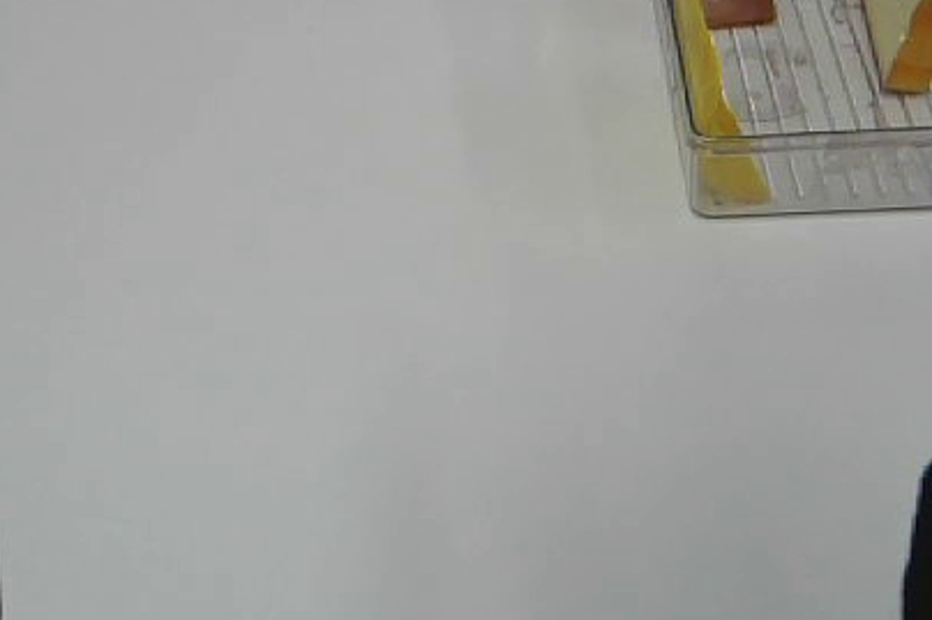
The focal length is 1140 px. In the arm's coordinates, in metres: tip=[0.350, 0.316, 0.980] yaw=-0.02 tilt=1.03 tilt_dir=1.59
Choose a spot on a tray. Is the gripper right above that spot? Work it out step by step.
Tray: at (870, 185)
Spot straight below the gripper: below the image
Gap right in the image: about 0.158 m
Gap up in the image: about 0.248 m
Image right, in the arm's axes = (cos(yaw), sin(yaw)) = (cos(-0.02), sin(-0.02)) = (1.000, -0.020)
Image up, in the arm's axes = (-sin(yaw), cos(yaw)) = (0.020, 1.000)
Move = gap right * image right + gap up * image up = 0.158 * (1.000, -0.020) + 0.248 * (0.020, 1.000) = (0.163, 0.245) m
New position = tip + move = (0.350, 0.316) + (0.163, 0.245) = (0.513, 0.561) m
Length of the move = sqrt(0.163^2 + 0.245^2) = 0.294 m
Lined up (within 0.02 m)? 0.294 >= 0.02, so no
